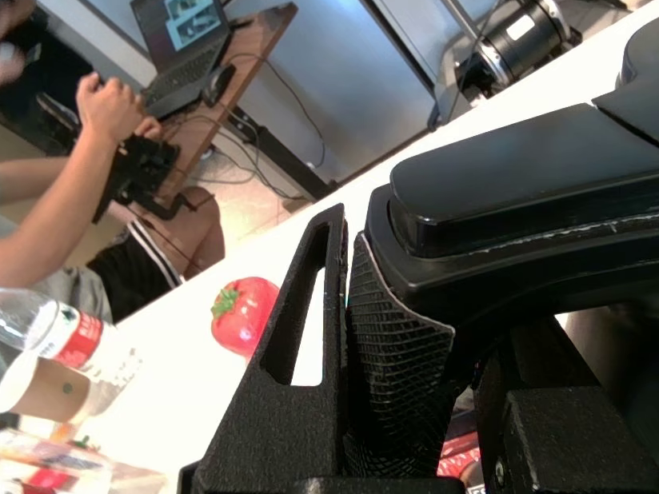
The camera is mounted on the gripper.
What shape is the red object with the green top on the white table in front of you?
It is rounded, like a slightly flattened ball.
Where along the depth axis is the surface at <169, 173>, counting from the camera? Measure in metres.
around 1.13m
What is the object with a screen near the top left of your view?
It is an open laptop.
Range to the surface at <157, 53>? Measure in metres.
around 1.48m
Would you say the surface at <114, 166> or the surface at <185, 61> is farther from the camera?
the surface at <185, 61>
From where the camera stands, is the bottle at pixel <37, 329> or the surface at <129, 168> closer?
the bottle at pixel <37, 329>
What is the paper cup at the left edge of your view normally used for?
Holding drinks.
